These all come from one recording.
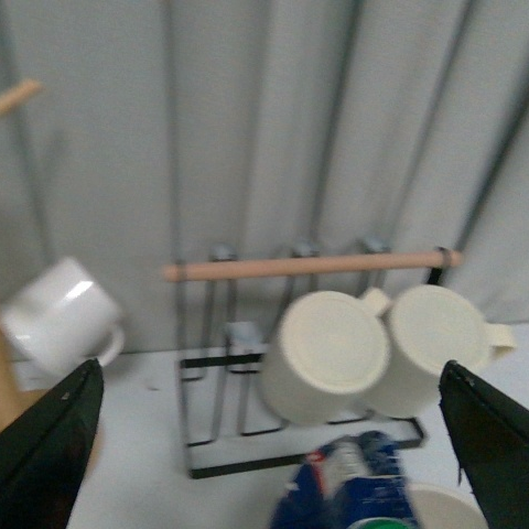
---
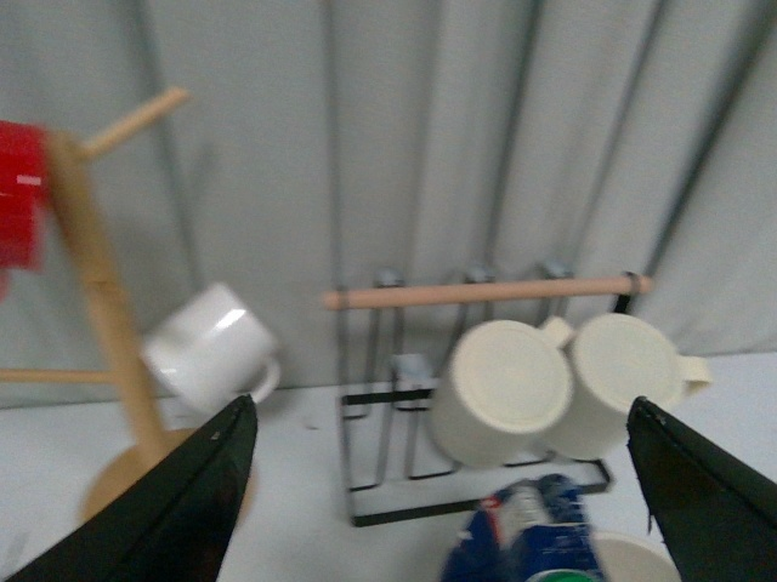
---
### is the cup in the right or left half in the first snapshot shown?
Left

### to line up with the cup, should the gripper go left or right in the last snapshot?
Left

